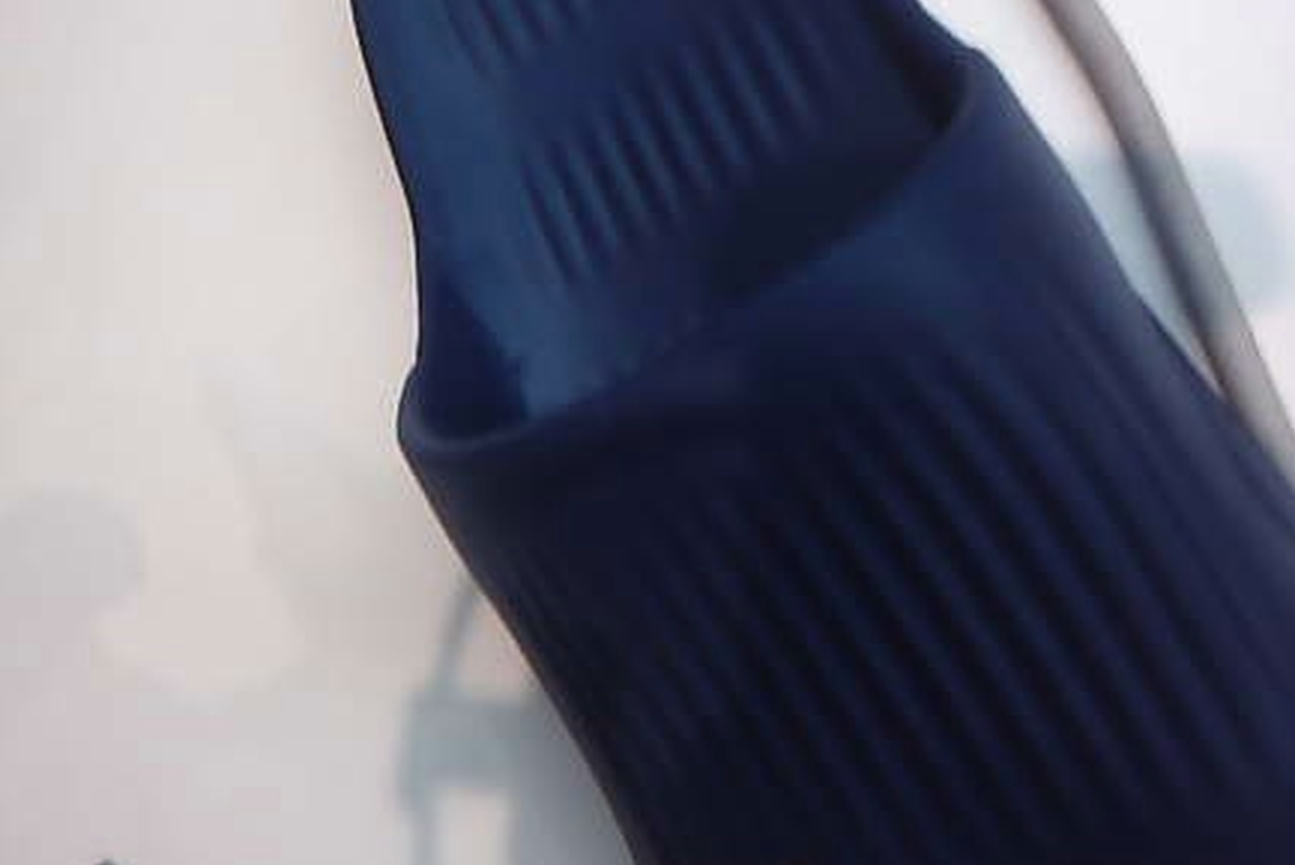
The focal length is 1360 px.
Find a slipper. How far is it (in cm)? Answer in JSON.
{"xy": [910, 594], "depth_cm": 16.1}
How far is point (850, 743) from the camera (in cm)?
16.7
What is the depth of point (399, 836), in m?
0.26
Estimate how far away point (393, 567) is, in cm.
27.1
